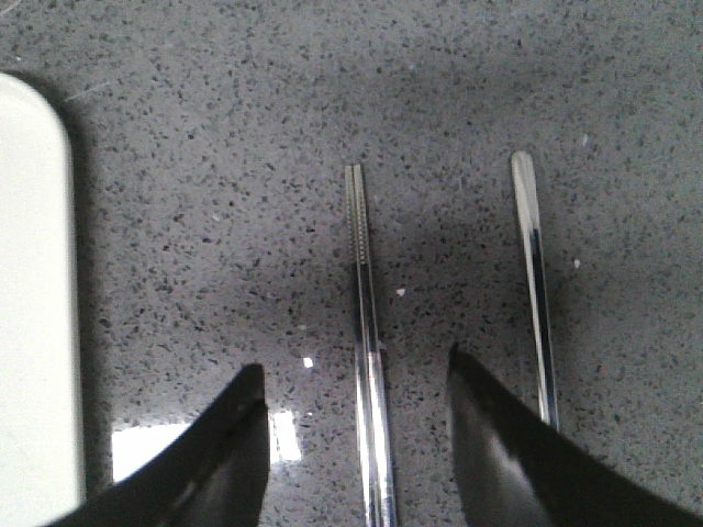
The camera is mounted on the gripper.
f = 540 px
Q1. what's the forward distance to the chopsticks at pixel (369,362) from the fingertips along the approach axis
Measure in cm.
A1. roughly 8.4 cm

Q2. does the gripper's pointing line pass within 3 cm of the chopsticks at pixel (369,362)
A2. no

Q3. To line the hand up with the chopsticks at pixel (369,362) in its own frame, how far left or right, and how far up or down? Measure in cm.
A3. right by 0.5 cm, down by 4.4 cm

